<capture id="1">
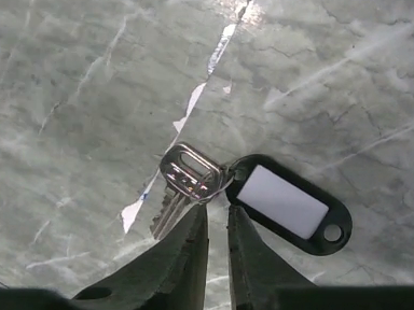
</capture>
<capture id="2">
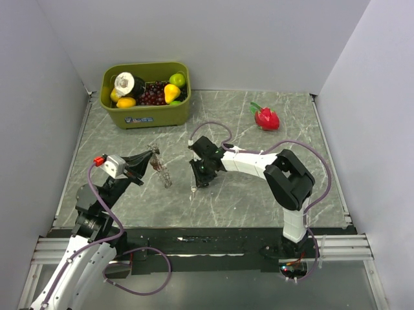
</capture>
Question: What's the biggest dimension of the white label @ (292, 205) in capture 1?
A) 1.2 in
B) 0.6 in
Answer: A

